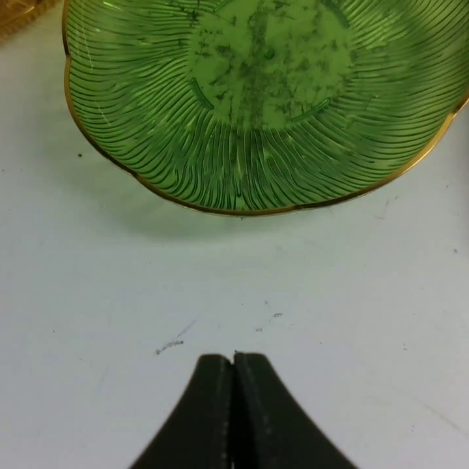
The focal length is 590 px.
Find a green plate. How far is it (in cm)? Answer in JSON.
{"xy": [267, 105], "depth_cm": 37.0}
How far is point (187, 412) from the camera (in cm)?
9.1
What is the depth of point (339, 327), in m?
0.32
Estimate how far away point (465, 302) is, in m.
0.31
